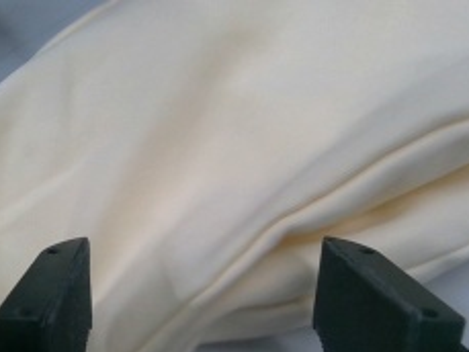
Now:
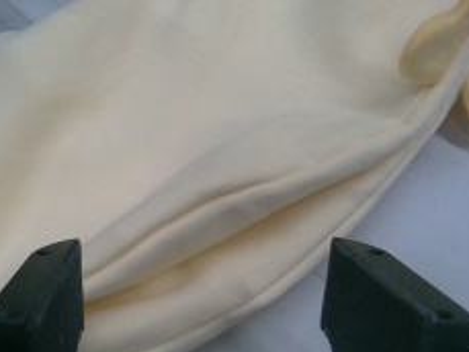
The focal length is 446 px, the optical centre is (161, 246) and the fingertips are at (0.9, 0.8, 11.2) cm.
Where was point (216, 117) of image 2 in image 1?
[404, 50]
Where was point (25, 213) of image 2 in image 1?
[204, 152]
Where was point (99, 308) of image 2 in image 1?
[299, 243]
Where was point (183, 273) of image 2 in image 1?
[384, 215]
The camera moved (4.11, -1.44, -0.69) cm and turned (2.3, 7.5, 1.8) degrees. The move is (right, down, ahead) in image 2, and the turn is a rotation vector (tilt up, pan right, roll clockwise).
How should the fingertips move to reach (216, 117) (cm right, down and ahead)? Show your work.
Same point in image 1: (404, 50)
Lens distortion: small
With the camera's turn undone = (404, 50) rotated by (-2.3, -7.5, -1.8) degrees = (324, 75)
Shift in x = 324 - 216 = 108 px
Pixels from centre = 324 - 161 = 163 px
Depth = (focal length × move right - pixels from centre × move ahead) / shift = (446 × 4.11 - 163 × (-0.69)) / 108 = (1833.06 - (-112.47)) / 108 = 1945.53 / 108 = 18.0 cm
Right of the camera = (x - centre x) × depth / focal length = (216 - 161) × 18.0 / 446 = 2.2 cm
Down from the camera = (y - centre y) × depth / focal length = (117 - 246) × 18.0 / 446 = -5.2 cm
From the fingertips = (right, down, depth) - fingertips = (2.2, -5.2, 18.0) - (0.9, 0.8, 11.2) = (1.3, -6.0, 6.8) cm
If I closed now, would that point be between the fingertips? no
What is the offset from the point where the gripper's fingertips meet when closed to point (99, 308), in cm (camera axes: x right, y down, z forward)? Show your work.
Same point in image 1: (299, 243)
Lens distortion: small
With the camera's turn undone = (299, 243) rotated by (-2.3, -7.5, -1.8) degrees = (237, 257)
Shift in x = 237 - 99 = 138 px
Pixels from centre = 237 - 161 = 76 px
Depth = (focal length × move right - pixels from centre × move ahead) / shift = (446 × 4.11 - 76 × (-0.69)) / 138 = (1833.06 - (-52.44)) / 138 = 1885.5 / 138 = 13.7 cm
Right of the camera = (x - centre x) × depth / focal length = (99 - 161) × 13.7 / 446 = -1.9 cm
Down from the camera = (y - centre y) × depth / focal length = (308 - 246) × 13.7 / 446 = 1.9 cm
From the fingertips = (right, down, depth) - fingertips = (-1.9, 1.9, 13.7) - (0.9, 0.8, 11.2) = (-2.8, 1.1, 2.5) cm
If I closed now, would that point be between the fingertips? no
